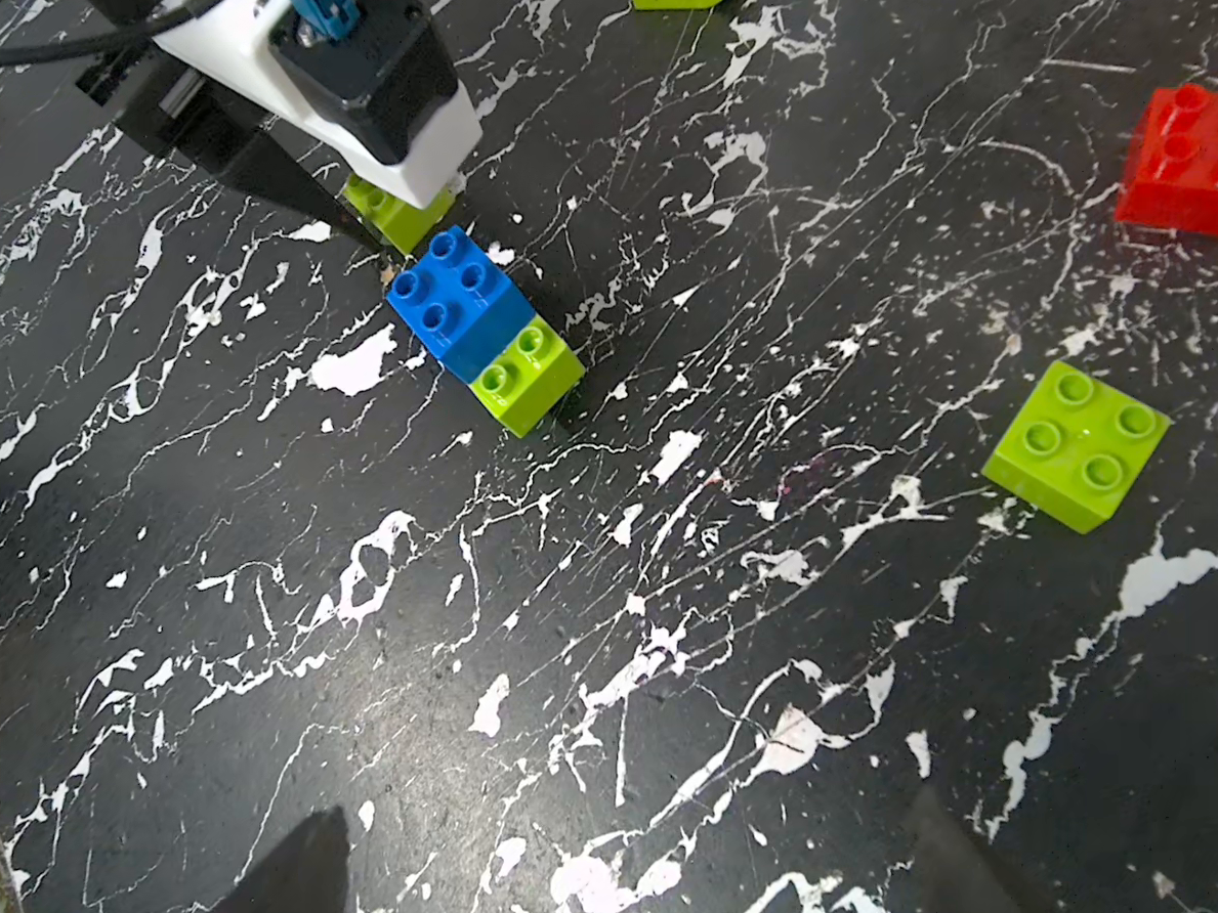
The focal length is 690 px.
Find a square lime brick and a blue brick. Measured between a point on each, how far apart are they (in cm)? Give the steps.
Square lime brick: pixel (1074, 451), depth ≈ 18.5 cm
Blue brick: pixel (459, 302), depth ≈ 20.8 cm
Gap across the image ≈ 17.6 cm
Depth gap = 20.8 - 18.5 = 2.3 cm
Total distance = √(gap across the image² + depth gap²) = √(17.6² + 2.3²) = 17.7 cm
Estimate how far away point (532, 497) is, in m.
0.247
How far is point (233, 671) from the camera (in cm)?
26.0
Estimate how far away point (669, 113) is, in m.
0.280
